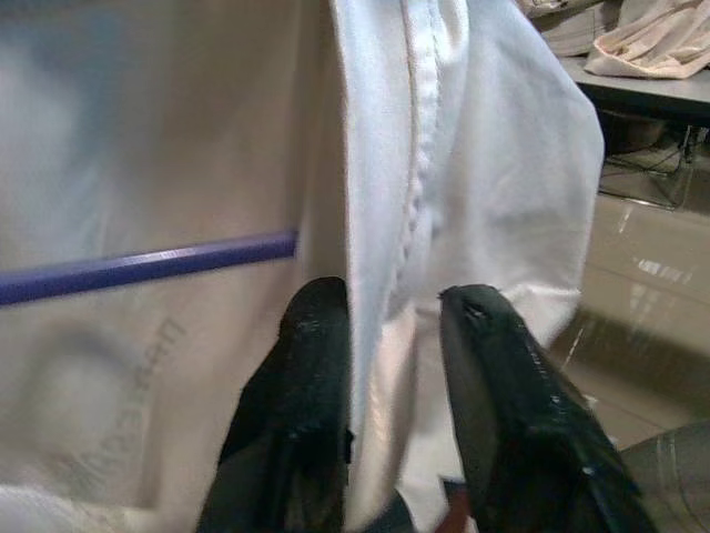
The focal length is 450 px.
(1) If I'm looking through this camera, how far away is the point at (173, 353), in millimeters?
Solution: 135
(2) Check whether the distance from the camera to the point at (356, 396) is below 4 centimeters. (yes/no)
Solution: No
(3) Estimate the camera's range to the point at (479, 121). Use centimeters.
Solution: 11.9
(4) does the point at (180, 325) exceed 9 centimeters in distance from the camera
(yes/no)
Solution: Yes
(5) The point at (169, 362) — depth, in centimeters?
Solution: 13.7
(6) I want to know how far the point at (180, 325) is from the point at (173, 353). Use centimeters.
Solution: 1.1
